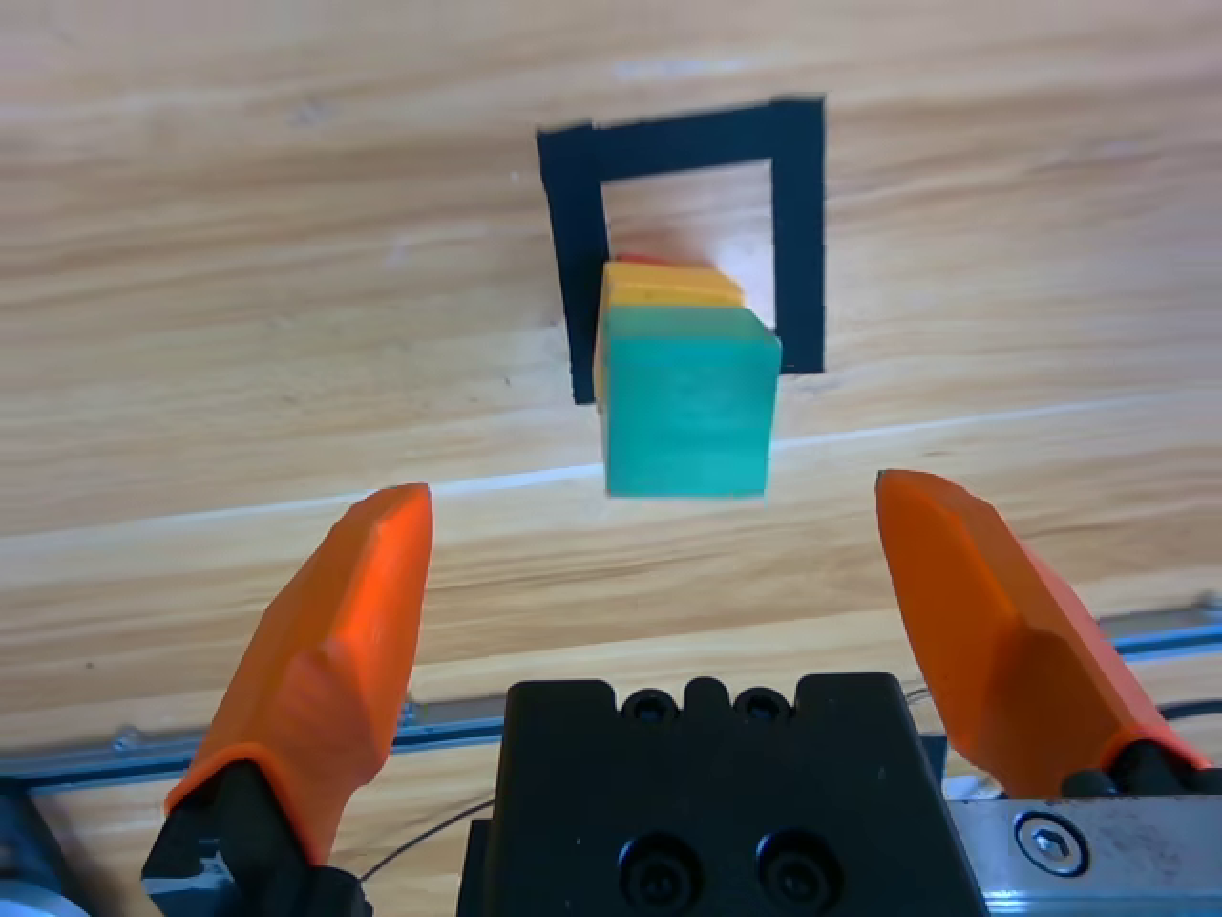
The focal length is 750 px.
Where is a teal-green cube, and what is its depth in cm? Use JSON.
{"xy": [690, 383], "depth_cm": 18.1}
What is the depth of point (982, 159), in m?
0.274
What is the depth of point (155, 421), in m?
0.302
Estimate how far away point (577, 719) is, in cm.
7.7
